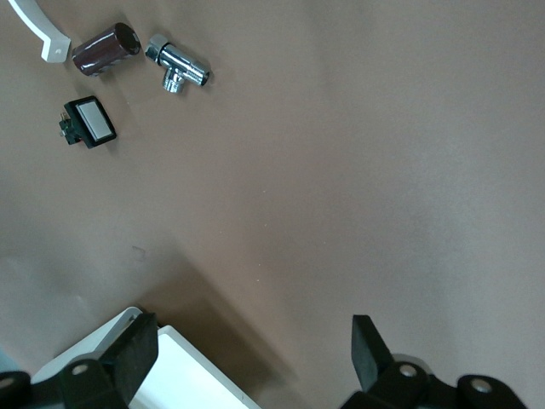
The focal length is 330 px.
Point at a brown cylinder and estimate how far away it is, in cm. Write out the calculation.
Position in the image: (116, 44)
Opposite edges: (77, 66), (135, 33)
Size in pixels = sqrt((135 - 77)**2 + (66 - 33)**2) = 67 px
Real size ~ 6.6 cm
Depth = focal length * real size / size in pixels = 330 * 6.6 / 67 = 32.5 cm
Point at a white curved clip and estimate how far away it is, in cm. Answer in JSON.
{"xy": [55, 42], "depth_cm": 32.5}
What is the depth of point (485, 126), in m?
0.272
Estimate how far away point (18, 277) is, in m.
0.571
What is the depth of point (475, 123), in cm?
27.3
